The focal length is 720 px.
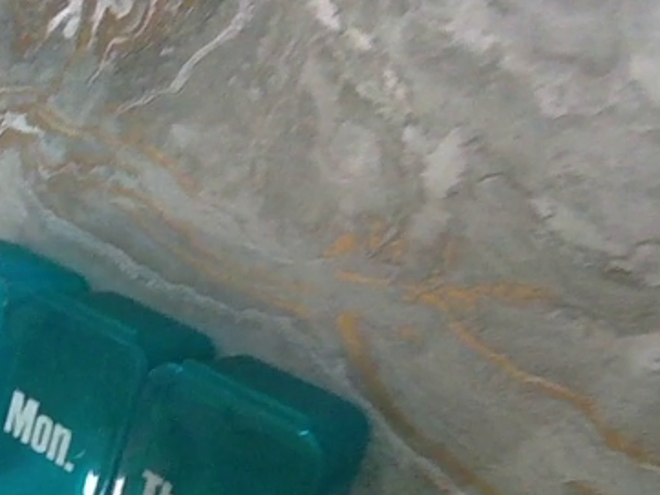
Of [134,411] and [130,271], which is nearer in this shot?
[134,411]

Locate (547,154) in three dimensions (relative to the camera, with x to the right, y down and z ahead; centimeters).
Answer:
(2.9, -1.3, 10.1)

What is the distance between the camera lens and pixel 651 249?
9.6 cm

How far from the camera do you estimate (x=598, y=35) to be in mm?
99

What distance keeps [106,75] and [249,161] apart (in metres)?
0.035

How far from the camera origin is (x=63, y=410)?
101 mm

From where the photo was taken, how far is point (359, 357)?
0.361ft

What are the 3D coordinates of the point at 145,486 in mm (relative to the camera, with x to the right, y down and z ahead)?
(-26, 33, 95)

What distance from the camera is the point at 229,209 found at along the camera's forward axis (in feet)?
0.392

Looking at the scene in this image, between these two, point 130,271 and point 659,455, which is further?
point 130,271

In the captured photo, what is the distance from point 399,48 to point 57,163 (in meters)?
0.069

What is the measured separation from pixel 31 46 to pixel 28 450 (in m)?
0.079

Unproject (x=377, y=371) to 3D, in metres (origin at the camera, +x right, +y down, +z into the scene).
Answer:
(0.007, 0.019, 0.109)

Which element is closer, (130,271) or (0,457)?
(0,457)

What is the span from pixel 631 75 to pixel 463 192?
1.01 inches

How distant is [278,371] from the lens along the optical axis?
0.108 m

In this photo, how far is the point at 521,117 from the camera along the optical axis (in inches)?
4.03

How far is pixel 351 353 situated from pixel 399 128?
0.114 feet

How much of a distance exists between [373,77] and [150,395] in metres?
0.057

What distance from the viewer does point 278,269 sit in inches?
4.55

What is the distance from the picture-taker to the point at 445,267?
10.6 cm
